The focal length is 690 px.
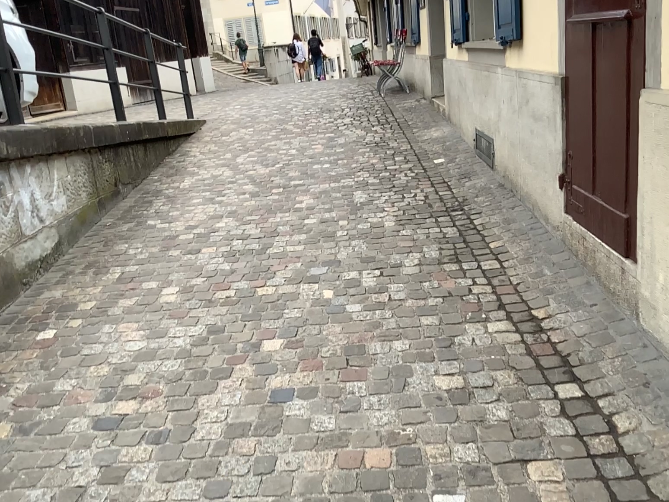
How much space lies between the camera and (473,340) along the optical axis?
291cm

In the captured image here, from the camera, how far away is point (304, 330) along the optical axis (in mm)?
3173

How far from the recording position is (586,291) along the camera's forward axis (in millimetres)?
3090

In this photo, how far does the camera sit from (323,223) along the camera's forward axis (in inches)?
182

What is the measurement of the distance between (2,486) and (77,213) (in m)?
2.88

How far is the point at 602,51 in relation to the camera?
276 cm

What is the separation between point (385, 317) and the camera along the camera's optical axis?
10.5ft

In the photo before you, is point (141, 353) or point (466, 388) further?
point (141, 353)

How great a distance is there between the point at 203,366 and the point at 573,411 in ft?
4.92

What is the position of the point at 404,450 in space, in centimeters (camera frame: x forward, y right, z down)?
(226, 23, 65)

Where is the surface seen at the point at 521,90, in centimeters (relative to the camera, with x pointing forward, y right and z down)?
(401, 110, -94)

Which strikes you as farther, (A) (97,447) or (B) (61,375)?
(B) (61,375)

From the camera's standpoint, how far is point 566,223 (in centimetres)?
347

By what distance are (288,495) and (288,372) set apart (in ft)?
2.49

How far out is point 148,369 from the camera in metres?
2.97

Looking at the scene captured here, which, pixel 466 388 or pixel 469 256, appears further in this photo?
pixel 469 256

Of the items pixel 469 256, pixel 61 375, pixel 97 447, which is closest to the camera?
pixel 97 447

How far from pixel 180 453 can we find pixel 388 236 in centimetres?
220

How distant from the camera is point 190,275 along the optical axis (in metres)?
3.97

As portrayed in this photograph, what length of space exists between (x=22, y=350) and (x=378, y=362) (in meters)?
1.73

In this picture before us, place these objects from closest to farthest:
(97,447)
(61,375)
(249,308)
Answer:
(97,447) → (61,375) → (249,308)

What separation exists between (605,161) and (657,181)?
45 centimetres

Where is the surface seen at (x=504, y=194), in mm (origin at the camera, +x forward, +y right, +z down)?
(4613, 1151, -382)
